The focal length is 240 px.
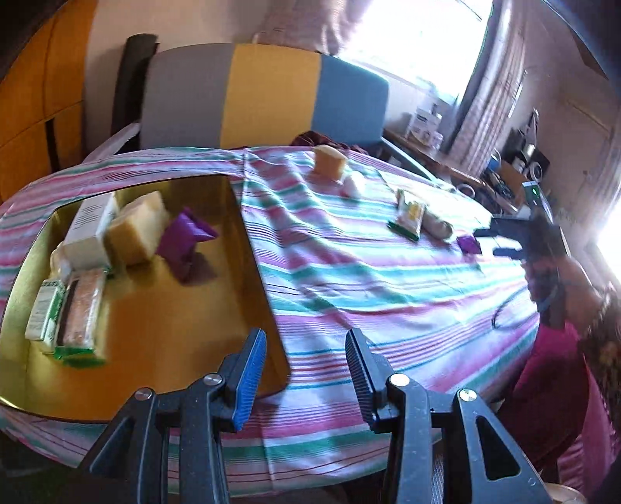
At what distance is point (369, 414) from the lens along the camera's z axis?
6.8 centimetres

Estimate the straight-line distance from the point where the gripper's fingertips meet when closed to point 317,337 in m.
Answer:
0.081

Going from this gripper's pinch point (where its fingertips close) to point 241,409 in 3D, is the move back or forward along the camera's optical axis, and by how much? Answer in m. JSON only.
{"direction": "back", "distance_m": 0.062}

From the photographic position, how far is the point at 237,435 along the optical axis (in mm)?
136

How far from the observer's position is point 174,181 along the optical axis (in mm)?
259

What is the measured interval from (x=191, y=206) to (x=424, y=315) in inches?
12.96

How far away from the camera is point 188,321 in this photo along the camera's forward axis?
0.191m

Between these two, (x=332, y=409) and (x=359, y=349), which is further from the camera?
(x=332, y=409)

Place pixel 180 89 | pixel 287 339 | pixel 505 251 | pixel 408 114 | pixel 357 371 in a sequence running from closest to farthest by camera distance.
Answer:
1. pixel 357 371
2. pixel 287 339
3. pixel 505 251
4. pixel 180 89
5. pixel 408 114

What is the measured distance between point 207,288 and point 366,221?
269 millimetres

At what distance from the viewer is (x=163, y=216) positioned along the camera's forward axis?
245mm

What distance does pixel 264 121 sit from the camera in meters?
0.832

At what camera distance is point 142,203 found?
21.1 cm

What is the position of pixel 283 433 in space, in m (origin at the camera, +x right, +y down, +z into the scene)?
(-0.016, 0.120, 0.146)

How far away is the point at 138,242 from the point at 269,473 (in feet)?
0.777

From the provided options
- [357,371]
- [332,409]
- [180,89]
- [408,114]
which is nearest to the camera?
[357,371]

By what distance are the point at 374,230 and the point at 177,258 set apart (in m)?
0.283

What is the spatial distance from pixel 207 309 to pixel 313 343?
100 mm

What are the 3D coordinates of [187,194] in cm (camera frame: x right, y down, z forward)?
(-15.6, -10.1, 27.8)

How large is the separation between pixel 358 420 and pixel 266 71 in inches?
42.92

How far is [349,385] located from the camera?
181 mm

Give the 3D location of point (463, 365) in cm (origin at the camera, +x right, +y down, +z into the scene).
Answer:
(17.9, 10.8, 21.2)

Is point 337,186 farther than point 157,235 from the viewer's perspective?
Yes

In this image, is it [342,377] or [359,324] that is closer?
[342,377]

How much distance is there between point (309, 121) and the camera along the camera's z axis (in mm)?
877

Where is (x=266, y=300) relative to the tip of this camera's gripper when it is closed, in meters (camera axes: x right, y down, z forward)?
(-0.027, -0.014, 0.034)

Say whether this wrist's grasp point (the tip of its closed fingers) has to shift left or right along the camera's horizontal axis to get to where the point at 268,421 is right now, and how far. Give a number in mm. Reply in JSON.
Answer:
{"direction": "left", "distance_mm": 27}
